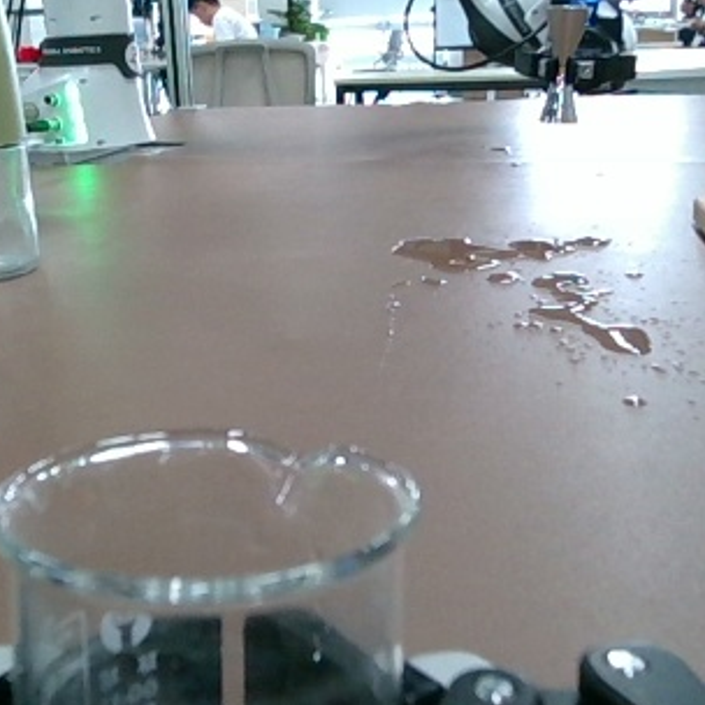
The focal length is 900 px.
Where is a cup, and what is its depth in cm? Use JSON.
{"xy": [198, 550], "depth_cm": 14.9}
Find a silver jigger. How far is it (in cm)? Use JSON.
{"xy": [564, 19], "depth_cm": 93.9}
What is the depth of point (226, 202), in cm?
78.7
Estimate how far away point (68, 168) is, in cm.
105.0
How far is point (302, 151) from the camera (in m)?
1.10
